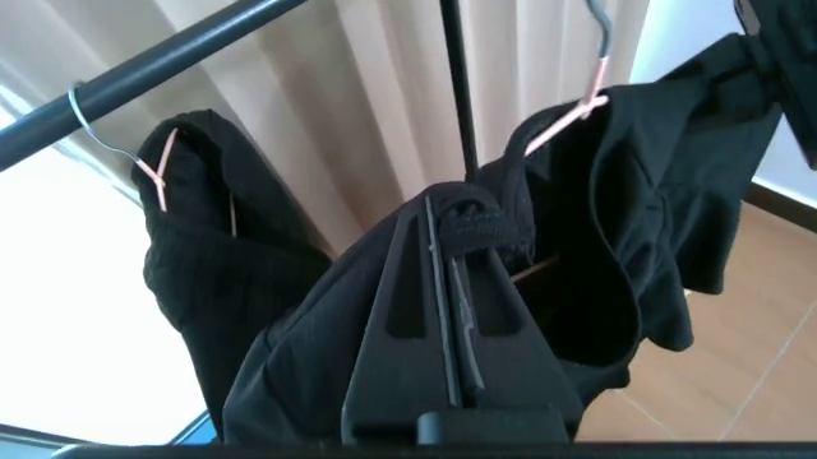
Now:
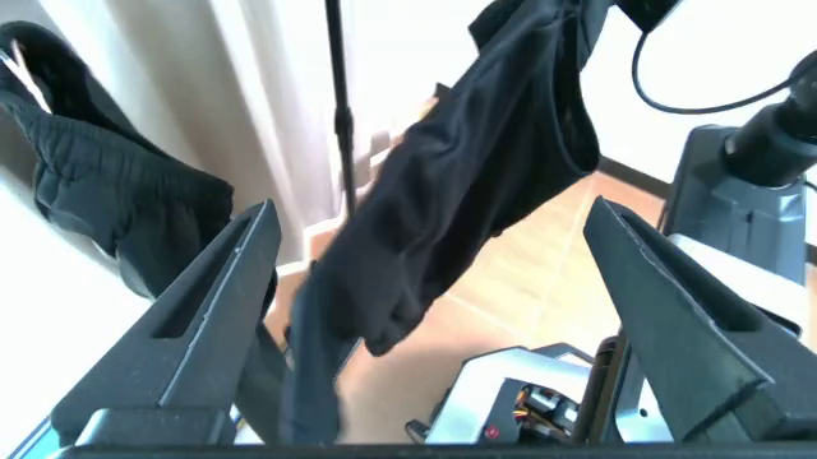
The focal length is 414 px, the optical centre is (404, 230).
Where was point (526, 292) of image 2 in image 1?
[711, 397]
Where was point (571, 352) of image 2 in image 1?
out of view
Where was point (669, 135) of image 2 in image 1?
out of view
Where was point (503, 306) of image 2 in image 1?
[674, 407]
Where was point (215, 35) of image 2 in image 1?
[365, 99]
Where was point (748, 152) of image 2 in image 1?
out of view
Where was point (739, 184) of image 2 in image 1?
out of view
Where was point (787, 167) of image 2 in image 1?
out of view
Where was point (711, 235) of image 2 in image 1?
out of view
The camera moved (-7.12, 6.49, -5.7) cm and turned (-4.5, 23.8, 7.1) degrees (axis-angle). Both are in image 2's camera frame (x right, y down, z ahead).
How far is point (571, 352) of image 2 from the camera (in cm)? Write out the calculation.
Match in image 1: out of view, so can't triangulate
Estimated depth ≈ 110.7 cm
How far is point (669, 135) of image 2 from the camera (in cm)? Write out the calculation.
Match in image 1: out of view, so can't triangulate
Estimated depth ≈ 147.7 cm
